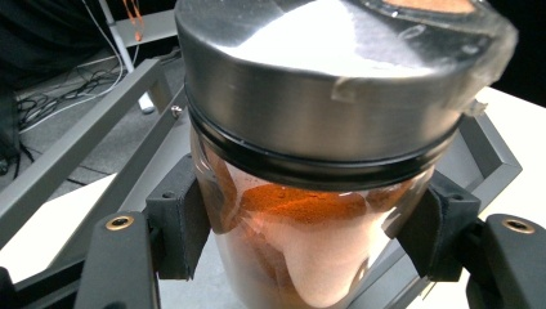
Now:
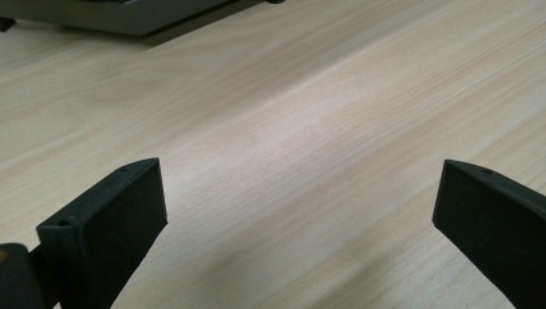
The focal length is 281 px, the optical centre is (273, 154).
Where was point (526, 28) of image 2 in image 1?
out of view
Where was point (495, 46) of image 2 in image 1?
out of view
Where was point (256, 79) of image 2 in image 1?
out of view
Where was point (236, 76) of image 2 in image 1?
out of view
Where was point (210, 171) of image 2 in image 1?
out of view
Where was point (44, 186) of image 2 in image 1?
out of view
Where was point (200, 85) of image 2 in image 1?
out of view
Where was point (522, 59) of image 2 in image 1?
out of view
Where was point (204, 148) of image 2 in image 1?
out of view
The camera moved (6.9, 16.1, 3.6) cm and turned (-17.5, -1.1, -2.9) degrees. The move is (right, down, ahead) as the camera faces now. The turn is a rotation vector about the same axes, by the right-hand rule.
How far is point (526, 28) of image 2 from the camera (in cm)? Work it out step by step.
Match in image 1: out of view, so can't triangulate
Estimated depth ≈ 18.8 cm
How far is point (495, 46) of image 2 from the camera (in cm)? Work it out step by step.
Match in image 1: out of view, so can't triangulate
Estimated depth ≈ 18.1 cm
